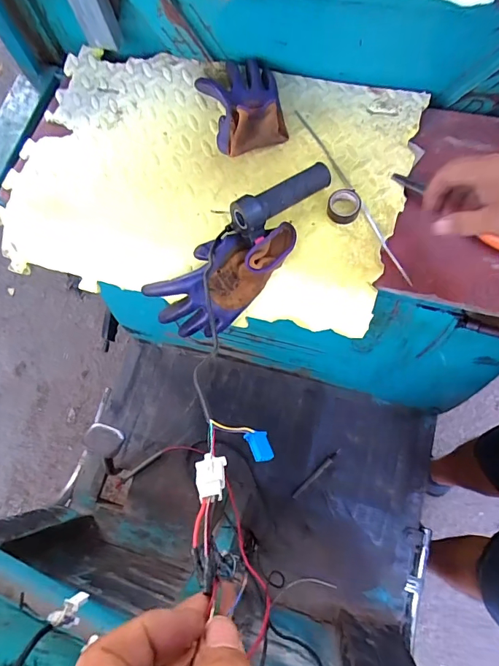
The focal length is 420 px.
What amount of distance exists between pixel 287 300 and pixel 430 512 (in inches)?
36.58

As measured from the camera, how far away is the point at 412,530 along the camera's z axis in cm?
83.0

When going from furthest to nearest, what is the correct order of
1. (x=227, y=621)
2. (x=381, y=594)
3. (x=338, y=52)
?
1. (x=381, y=594)
2. (x=338, y=52)
3. (x=227, y=621)

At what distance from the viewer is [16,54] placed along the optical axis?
0.706 m

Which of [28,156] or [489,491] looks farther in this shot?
[489,491]

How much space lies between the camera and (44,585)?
559 mm

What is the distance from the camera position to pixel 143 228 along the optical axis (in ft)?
2.060

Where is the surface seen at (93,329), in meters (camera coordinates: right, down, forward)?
(-0.504, -0.011, 1.362)

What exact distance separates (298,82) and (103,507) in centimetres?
88.8

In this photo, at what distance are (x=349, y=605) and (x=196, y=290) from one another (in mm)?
663

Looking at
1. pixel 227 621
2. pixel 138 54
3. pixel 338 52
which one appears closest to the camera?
pixel 227 621

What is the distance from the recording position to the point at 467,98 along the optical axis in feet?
2.059

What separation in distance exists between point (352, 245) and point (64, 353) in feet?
3.527

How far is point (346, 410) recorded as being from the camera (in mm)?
914

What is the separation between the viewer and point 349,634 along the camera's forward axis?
27.81 inches

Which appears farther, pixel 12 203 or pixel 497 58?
pixel 12 203

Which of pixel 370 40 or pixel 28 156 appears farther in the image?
pixel 28 156

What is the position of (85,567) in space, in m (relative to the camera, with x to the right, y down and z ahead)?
(-0.289, 0.414, 0.743)

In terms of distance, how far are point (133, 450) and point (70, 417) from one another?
1.469ft

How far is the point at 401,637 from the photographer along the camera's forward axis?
0.737 metres

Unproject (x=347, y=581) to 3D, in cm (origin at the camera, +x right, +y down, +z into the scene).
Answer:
(18.8, 47.7, 80.8)

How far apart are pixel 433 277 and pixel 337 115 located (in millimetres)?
283

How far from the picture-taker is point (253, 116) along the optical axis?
61.0cm
